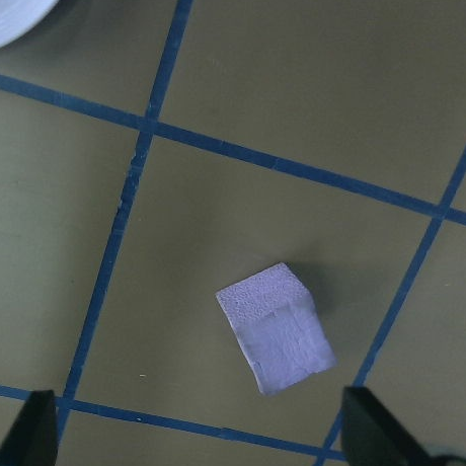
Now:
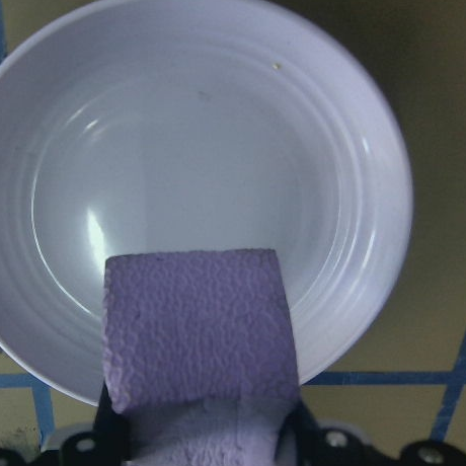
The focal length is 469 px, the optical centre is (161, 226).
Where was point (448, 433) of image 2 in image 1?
[139, 186]
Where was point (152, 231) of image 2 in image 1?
out of view
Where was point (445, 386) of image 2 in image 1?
[137, 132]
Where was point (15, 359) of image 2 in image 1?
out of view
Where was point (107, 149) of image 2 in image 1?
out of view
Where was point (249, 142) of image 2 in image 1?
out of view
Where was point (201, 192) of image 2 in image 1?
out of view
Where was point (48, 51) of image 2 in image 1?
out of view
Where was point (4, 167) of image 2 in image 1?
out of view
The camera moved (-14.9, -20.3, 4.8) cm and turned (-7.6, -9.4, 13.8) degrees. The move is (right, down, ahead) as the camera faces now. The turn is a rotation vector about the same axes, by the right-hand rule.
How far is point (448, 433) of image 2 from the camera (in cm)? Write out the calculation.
In image 1: (139, 186)
Lens distortion: small
Corrected for the turn = (139, 186) rotated by (7.6, 9.4, -13.8) degrees = (199, 120)
Shift in y = 120 − 433 = -313 px
Pixels from centre = 120 − 226 = -106 px
Depth = (focal length × move down − pixels from centre × move ahead) / shift = (469 × (-20.3) − (-106) × 4.8) / (-313) = (-9520.7 − (-508.8)) / (-313) = -9011.9 / (-313) = 28.8 cm
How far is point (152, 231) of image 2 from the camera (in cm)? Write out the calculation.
In image 1: out of view, so can't triangulate
Depth by eye ≈ 22.6 cm
